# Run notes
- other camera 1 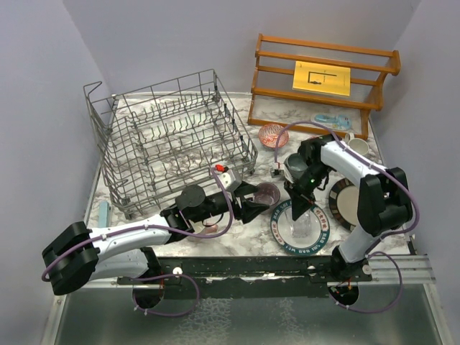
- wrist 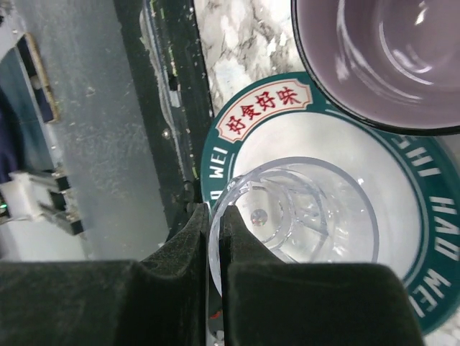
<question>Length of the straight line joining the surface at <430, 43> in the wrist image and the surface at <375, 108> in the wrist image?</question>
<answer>86 millimeters</answer>
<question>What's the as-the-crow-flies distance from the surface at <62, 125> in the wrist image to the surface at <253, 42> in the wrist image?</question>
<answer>500 millimeters</answer>
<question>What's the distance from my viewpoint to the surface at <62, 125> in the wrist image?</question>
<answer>566 millimeters</answer>
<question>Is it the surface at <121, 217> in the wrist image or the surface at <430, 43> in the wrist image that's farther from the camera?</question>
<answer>the surface at <121, 217> in the wrist image</answer>
